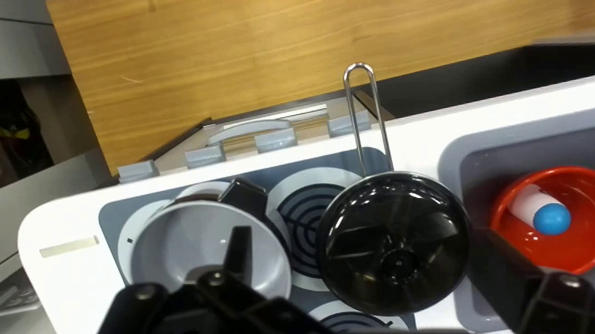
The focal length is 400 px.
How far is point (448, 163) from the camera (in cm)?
31.4
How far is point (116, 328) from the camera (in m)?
0.094
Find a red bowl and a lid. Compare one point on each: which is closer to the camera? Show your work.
Red bowl: pixel (570, 251), depth ~ 36.7 cm
Lid: pixel (393, 242), depth ~ 30.9 cm
Compare the depths: 30.9 < 36.7
Answer: lid
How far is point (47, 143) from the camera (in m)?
1.073
